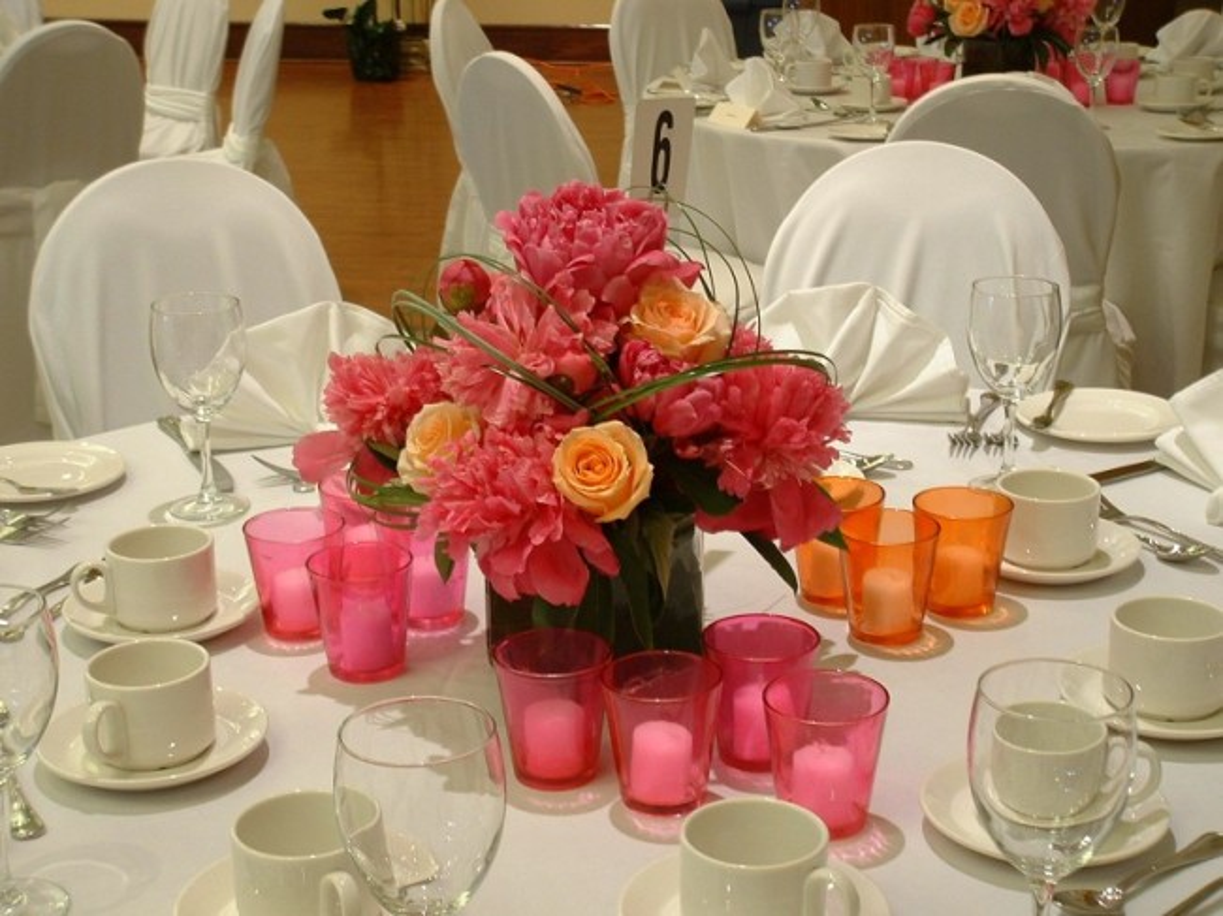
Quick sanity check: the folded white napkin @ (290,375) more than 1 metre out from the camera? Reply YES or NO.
YES
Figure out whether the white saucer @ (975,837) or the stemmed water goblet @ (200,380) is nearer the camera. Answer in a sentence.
Of the two, the stemmed water goblet @ (200,380) and the white saucer @ (975,837), the one nearest the camera is the white saucer.
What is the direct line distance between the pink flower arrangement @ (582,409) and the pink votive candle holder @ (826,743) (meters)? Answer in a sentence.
Going straight from the pink flower arrangement @ (582,409) to the pink votive candle holder @ (826,743) covers 0.28 metres.
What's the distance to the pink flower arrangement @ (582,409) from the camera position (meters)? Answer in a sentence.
The pink flower arrangement @ (582,409) lies at roughly 1.86 metres from the camera.
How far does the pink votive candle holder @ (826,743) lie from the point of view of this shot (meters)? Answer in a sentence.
The pink votive candle holder @ (826,743) is at a depth of 1.79 metres.
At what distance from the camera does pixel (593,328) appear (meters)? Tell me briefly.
The camera depth at pixel (593,328) is 1.87 metres.
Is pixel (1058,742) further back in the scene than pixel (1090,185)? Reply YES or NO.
NO
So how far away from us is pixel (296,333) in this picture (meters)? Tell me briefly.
Pixel (296,333) has a depth from the camera of 2.60 metres.
